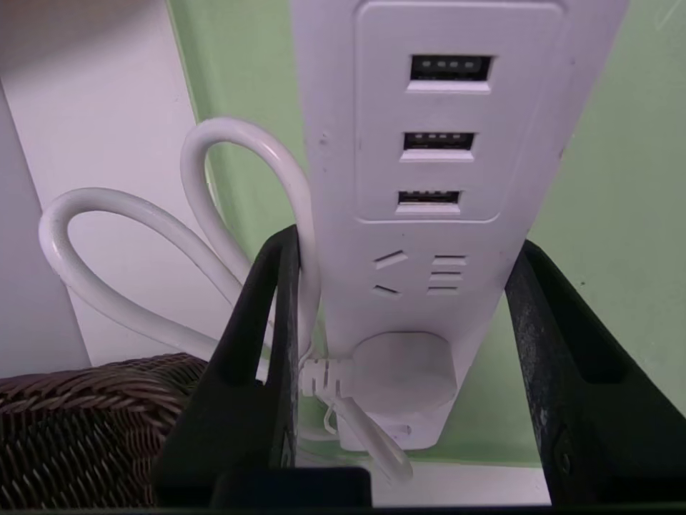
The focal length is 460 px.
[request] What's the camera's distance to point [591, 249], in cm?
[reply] Approximately 20.2 centimeters.
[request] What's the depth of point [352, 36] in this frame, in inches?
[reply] It's roughly 3.0 inches from the lens.
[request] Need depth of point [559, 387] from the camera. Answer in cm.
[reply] Around 8.9 centimeters.
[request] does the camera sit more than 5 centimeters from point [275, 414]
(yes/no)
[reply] yes
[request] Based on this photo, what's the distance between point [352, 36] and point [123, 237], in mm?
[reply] Estimated: 290 millimeters.
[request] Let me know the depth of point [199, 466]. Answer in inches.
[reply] Close to 2.9 inches.
